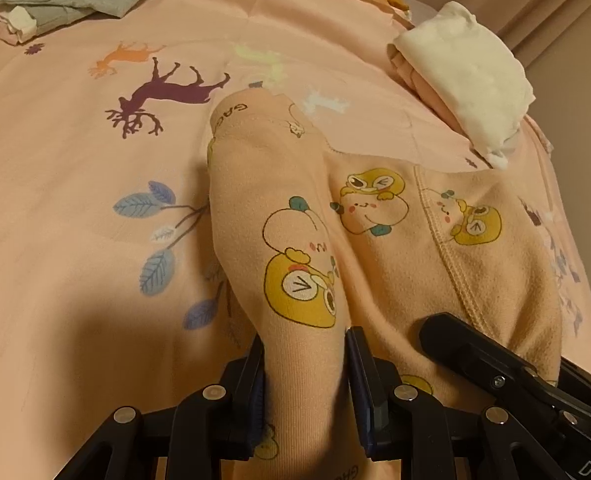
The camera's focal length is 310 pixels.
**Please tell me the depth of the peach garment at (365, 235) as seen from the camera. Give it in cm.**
13.9 centimetres

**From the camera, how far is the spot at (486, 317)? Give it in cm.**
10.4 centimetres

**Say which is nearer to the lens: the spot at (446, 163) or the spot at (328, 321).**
the spot at (328, 321)

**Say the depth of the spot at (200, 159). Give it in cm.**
20.2 centimetres

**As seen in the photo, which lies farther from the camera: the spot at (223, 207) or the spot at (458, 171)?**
the spot at (458, 171)

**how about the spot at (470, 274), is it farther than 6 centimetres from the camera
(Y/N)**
Y

